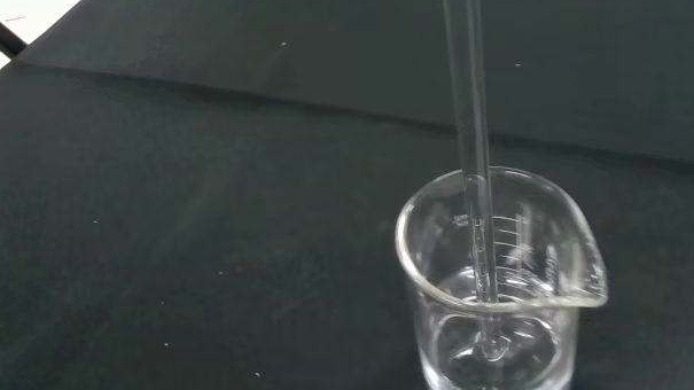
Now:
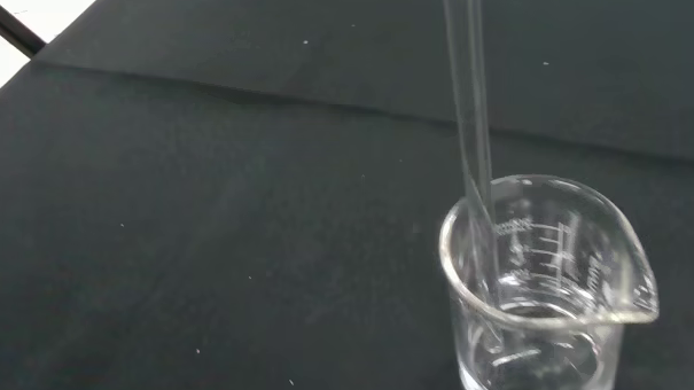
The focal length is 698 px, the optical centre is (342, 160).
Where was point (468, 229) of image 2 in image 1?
[427, 222]
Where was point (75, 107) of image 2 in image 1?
[52, 106]
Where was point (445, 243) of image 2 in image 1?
[402, 234]
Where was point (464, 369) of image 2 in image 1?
[424, 360]
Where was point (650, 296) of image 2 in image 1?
[599, 282]
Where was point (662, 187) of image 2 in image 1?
[627, 185]
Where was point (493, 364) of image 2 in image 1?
[451, 353]
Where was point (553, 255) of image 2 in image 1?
[513, 246]
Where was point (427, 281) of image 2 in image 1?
[394, 276]
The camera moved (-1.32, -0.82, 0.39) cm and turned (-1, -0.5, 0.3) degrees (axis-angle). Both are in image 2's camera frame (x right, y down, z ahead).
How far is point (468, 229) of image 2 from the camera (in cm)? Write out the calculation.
In image 1: (427, 222)
Lens distortion: small
Corrected for the turn = (427, 222) rotated by (1, 0.5, -0.3) degrees = (433, 209)
Parallax in x = 433 - 468 = -35 px
Pixels from centre = 433 - 342 = 91 px
Depth = (focal length · move right - pixels from centre · move ahead) / parallax = (698 · (-1.32) - 91 · 0.39) / (-35) = (-921.36 - 35.49) / (-35) = -956.85 / (-35) = 27.3 cm
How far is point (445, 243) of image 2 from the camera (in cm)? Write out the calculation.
In image 1: (402, 234)
Lens distortion: small
Corrected for the turn = (402, 234) rotated by (1, 0.5, -0.3) degrees = (408, 221)
Parallax in x = 408 - 445 = -37 px
Pixels from centre = 408 - 342 = 66 px
Depth = (focal length · move right - pixels from centre · move ahead) / parallax = (698 · (-1.32) - 66 · 0.39) / (-37) = (-921.36 - 25.74) / (-37) = -947.1 / (-37) = 25.6 cm
